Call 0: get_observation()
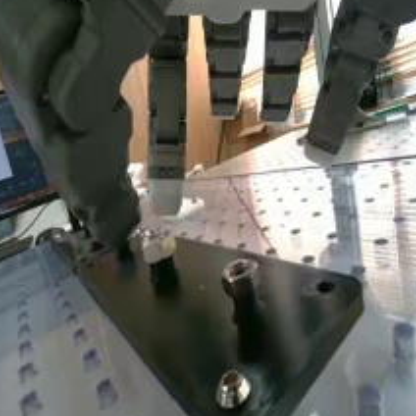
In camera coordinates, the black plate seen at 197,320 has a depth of 0.11m.
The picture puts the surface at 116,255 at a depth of 0.22m.
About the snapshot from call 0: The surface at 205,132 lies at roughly 3.33m from the camera.
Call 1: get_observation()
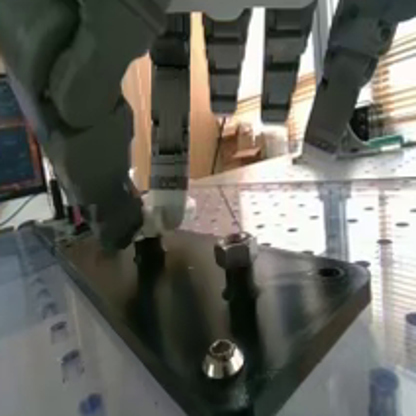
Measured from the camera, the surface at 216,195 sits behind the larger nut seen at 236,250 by 0.26m.
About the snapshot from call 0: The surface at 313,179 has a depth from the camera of 0.27m.
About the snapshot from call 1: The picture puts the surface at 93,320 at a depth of 0.11m.
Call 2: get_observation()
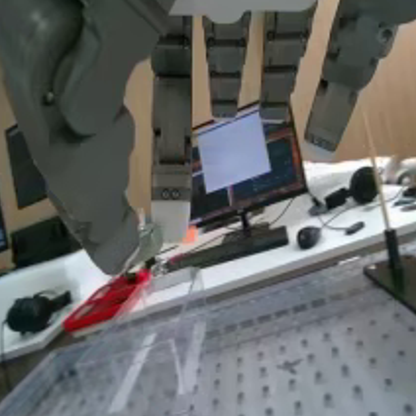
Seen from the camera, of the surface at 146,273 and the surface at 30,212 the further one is the surface at 30,212.
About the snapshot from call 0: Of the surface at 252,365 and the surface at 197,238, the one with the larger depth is the surface at 197,238.
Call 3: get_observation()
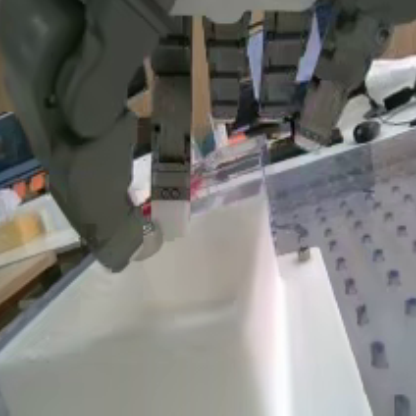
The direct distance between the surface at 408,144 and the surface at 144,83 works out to 1.11m.
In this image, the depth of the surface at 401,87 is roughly 1.01m.
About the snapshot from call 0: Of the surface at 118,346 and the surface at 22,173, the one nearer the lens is the surface at 118,346.
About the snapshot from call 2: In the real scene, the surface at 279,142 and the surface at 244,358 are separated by 0.85m, point to point.
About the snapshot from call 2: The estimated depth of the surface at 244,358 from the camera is 0.31m.
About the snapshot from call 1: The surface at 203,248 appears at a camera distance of 0.14m.
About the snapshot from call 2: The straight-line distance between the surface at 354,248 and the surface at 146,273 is 0.68m.
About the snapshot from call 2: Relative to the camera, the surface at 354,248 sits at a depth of 0.70m.
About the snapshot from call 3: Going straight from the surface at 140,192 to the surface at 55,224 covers 0.47m.
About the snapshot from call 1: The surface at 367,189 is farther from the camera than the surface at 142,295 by 0.12m.
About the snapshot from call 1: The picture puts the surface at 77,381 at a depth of 0.08m.
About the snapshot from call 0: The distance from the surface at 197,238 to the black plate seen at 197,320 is 0.11m.
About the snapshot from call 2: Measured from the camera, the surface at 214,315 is 0.43m away.
